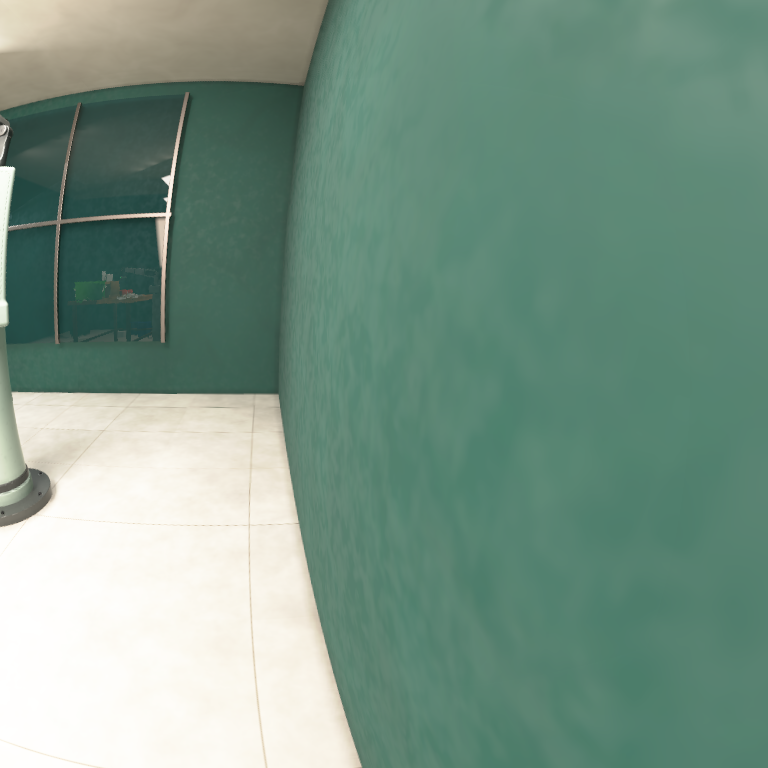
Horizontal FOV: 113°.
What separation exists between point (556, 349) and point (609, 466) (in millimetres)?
57

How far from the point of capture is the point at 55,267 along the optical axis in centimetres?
223.4

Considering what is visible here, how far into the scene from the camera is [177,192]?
249.5cm

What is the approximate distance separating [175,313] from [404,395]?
297.5cm

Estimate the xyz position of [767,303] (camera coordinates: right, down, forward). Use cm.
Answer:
(10.6, -2.2, 6.9)

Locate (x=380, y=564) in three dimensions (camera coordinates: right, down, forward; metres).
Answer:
(-0.004, 0.206, 0.412)

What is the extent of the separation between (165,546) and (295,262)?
4.240 ft

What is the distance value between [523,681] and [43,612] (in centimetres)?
133.1

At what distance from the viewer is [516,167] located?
180mm

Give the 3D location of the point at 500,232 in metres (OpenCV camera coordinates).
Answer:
(0.065, -0.085, 0.200)

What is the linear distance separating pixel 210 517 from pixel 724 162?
166.8 cm

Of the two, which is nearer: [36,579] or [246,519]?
[36,579]

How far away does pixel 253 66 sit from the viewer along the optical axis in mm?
2147

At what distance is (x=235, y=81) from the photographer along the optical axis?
7.714 feet

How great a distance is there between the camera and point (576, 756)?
10.9 cm

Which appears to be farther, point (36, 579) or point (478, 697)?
point (36, 579)

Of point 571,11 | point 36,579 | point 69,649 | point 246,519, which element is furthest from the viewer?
point 246,519

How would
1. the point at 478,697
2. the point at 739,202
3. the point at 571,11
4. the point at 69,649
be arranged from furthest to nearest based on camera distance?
the point at 69,649
the point at 478,697
the point at 571,11
the point at 739,202

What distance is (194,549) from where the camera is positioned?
1193mm

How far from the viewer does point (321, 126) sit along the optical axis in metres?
1.038

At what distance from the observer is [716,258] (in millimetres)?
84

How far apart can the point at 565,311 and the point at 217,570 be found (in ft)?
4.340

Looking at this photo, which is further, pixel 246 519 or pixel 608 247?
pixel 246 519
